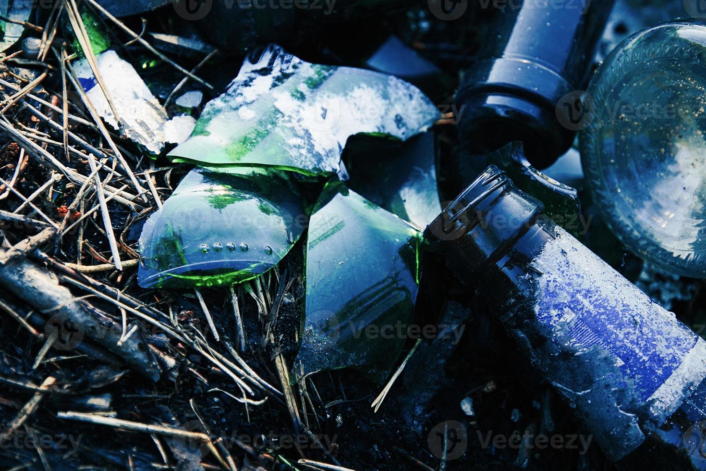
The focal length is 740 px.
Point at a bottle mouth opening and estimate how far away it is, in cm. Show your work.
Pixel: (477, 193)
Edges: (444, 219), (505, 173)
Apparent size = sqrt((505 - 444)^2 + (219 - 173)^2) = 76 px
Physical size: about 2.3 cm
Depth = focal length * physical size / apparent size = 740 * 2.3 / 76 = 22.4 cm
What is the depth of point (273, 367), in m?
0.230
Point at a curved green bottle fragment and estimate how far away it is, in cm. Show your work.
Pixel: (302, 116)
Edges: (169, 154), (427, 99)
Apparent size = sqrt((427 - 169)^2 + (154 - 99)^2) = 264 px
Physical size: about 9.0 cm
Depth = focal length * physical size / apparent size = 740 * 9.0 / 264 = 25.2 cm
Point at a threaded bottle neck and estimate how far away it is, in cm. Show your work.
Pixel: (482, 223)
Edges: (444, 254), (520, 191)
Apparent size = sqrt((520 - 444)^2 + (254 - 191)^2) = 99 px
Physical size: about 3.0 cm
Depth = focal length * physical size / apparent size = 740 * 3.0 / 99 = 22.4 cm
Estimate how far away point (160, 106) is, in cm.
25.6
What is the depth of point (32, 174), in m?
0.232
